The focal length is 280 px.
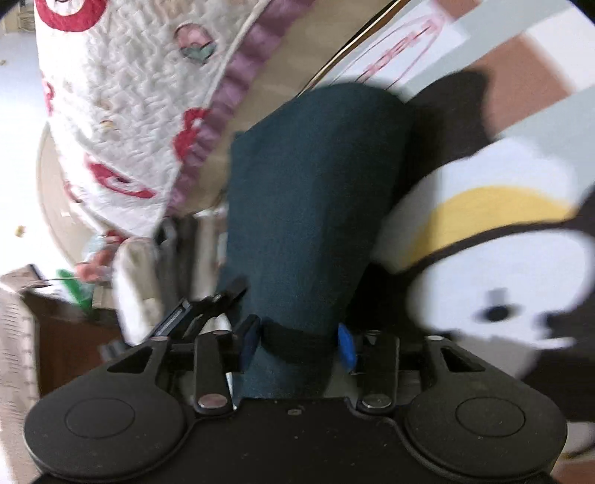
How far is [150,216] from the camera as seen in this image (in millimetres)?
849

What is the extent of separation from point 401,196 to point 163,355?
0.196 meters

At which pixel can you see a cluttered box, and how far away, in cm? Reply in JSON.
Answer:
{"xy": [67, 317], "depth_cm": 75.9}

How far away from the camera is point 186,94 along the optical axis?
1.307 feet

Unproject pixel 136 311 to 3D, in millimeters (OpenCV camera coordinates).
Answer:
(-321, 111, 481)

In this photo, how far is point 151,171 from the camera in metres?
0.585

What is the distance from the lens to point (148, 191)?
0.720 meters

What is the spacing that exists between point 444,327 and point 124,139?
0.663 meters

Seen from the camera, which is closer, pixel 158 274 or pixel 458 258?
pixel 458 258

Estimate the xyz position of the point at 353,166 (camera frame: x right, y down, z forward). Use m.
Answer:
(0.026, -0.042, 0.125)

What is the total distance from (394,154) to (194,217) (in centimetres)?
57.4

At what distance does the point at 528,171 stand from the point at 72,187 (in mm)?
1199

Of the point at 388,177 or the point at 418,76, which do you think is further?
the point at 418,76

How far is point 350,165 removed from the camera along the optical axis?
0.125 meters

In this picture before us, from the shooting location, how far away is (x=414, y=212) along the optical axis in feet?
0.629

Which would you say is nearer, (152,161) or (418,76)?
(418,76)

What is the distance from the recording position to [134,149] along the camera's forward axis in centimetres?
52.7

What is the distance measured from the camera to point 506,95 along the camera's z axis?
0.404 ft
